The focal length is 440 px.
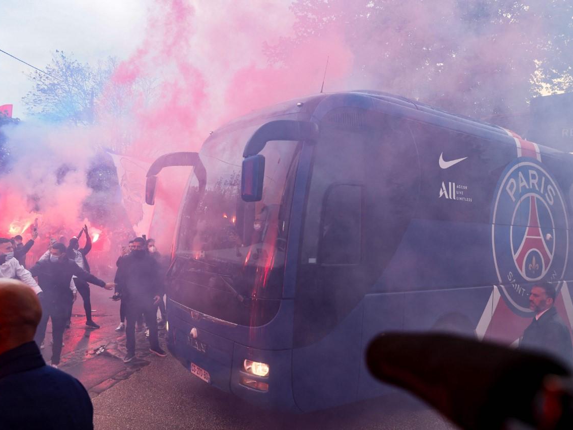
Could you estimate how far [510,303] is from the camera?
247 inches

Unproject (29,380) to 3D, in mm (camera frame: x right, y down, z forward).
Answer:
(-1036, 667, 1784)

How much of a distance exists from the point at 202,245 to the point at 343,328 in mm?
1901

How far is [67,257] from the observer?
7.29 metres

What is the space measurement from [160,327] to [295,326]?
20.4 feet

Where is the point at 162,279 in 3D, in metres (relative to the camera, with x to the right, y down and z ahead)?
(-2.22, 1.16, 7.92)

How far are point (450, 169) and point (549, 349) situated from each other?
232cm

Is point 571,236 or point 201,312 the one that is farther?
point 571,236

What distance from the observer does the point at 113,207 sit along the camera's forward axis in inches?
987

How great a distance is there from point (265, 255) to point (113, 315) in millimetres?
8368

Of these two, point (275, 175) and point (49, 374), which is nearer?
point (49, 374)

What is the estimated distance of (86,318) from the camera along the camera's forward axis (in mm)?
10156

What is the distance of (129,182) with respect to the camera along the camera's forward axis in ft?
44.0

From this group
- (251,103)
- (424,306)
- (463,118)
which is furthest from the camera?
(251,103)

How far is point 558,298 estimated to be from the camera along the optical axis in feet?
22.9

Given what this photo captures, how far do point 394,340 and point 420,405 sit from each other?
19.4 feet

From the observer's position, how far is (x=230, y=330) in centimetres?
458

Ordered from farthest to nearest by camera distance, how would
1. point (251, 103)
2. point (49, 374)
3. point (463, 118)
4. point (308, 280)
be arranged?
point (251, 103) > point (463, 118) > point (308, 280) > point (49, 374)

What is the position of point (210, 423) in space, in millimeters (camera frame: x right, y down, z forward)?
(-849, 2342, 4979)

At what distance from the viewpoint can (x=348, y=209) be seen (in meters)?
4.65

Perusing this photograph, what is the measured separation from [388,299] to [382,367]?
4357mm

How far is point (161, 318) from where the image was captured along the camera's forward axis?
34.0 ft
